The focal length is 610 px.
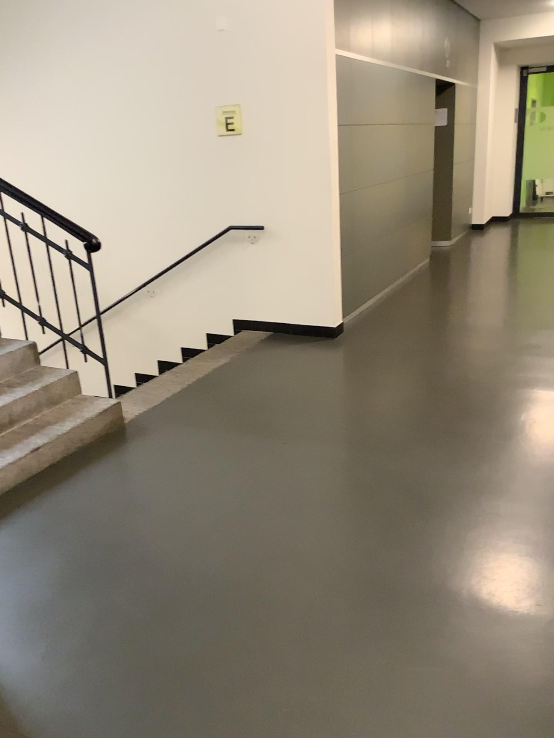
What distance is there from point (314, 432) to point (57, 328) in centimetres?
164

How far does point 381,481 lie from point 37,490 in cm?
160

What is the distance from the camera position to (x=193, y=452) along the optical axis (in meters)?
3.17

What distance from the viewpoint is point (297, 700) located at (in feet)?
5.61

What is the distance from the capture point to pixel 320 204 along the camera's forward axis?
4652 mm

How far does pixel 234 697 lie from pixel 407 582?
73 cm

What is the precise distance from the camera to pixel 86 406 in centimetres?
346

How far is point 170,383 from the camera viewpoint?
164 inches

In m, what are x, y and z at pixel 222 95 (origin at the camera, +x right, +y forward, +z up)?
(-0.41, 4.70, 2.04)

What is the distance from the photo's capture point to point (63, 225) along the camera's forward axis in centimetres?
337

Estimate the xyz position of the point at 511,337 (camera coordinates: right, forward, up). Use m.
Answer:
(1.75, 4.57, 0.18)

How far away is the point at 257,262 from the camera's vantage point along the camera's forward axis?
16.4 feet

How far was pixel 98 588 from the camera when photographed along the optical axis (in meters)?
2.20

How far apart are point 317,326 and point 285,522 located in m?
2.60

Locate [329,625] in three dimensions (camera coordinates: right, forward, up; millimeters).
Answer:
(171, 1969, -851)

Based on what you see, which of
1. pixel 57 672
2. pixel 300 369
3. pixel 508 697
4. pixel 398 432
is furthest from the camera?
pixel 300 369

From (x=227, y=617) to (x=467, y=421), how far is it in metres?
1.85

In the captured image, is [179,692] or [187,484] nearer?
[179,692]

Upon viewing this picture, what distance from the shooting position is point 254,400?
3787mm

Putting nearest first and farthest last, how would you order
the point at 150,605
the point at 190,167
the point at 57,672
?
the point at 57,672, the point at 150,605, the point at 190,167

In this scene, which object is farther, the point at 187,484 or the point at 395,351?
the point at 395,351

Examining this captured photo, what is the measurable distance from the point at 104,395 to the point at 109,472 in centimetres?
81

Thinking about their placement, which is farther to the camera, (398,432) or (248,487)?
(398,432)
